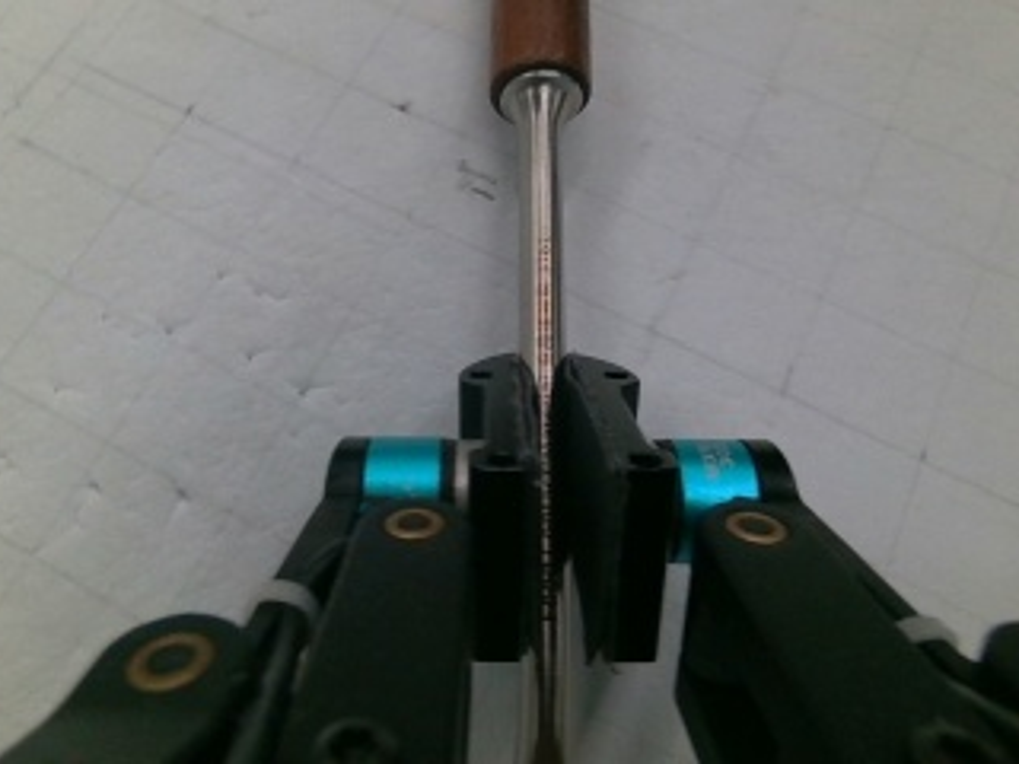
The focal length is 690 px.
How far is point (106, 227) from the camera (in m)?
0.12
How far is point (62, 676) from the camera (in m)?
0.10
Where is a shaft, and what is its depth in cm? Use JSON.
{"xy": [539, 319], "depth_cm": 9.4}
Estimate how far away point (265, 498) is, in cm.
11.0
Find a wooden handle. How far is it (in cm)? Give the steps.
Pixel: (539, 49)
Endpoints: (495, 60), (587, 60)
Span in the image = 587 - 495 = 92 px
Real span ≈ 1.3 cm
Depth = focal length × real span / span in the image = 690 × 1.3 / 92 = 9.8 cm
